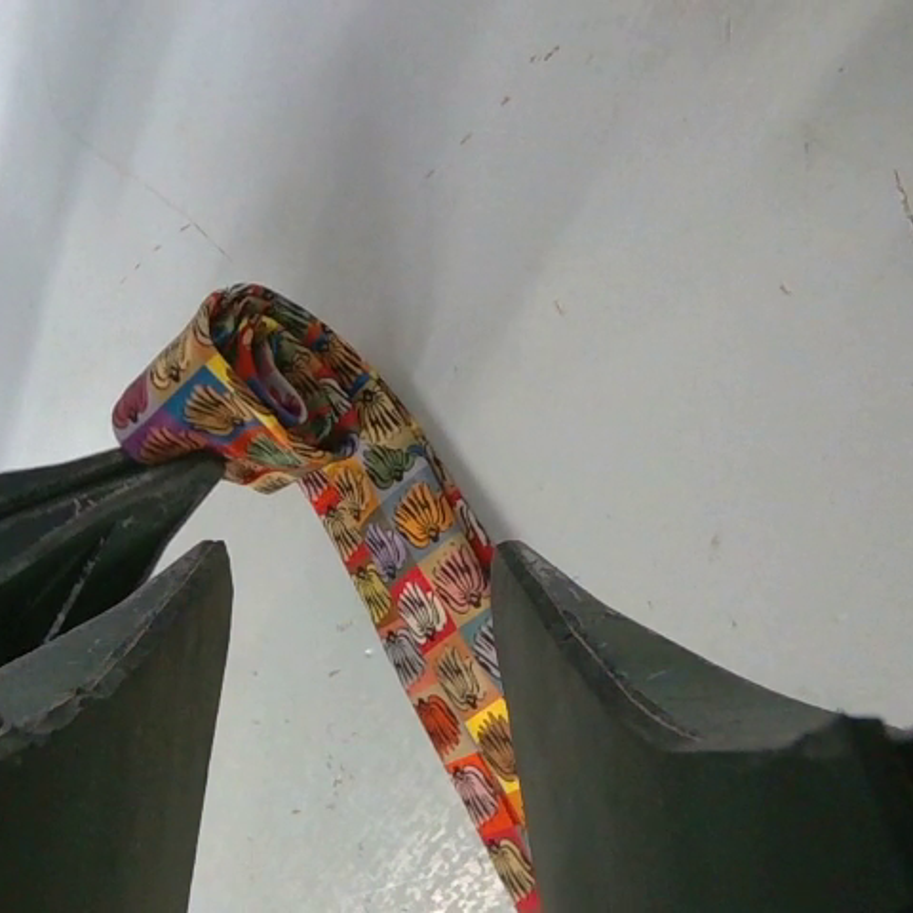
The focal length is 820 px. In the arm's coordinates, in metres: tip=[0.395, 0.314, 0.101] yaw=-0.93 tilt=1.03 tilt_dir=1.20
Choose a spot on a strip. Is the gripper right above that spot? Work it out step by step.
Strip: at (255, 390)
Where the gripper would land: (589, 504)
Gap right in the image ≈ -0.069 m
Gap up in the image ≈ 0.031 m
Image right, in the arm's axes = (cos(yaw), sin(yaw)) = (cos(-0.93), sin(-0.93)) = (0.598, -0.802)
Image up, in the arm's axes = (-sin(yaw), cos(yaw)) = (0.802, 0.598)
Move = gap right · image right + gap up · image up = -0.069 · (0.598, -0.802) + 0.031 · (0.802, 0.598) = (-0.016, 0.074) m
Goal = tip + move = (0.395, 0.314) + (-0.016, 0.074) = (0.379, 0.388) m
Distance to move = √((-0.016)² + 0.074²) = 0.076 m
Lined up (within 0.02 m)? 0.076 ≥ 0.02, so no
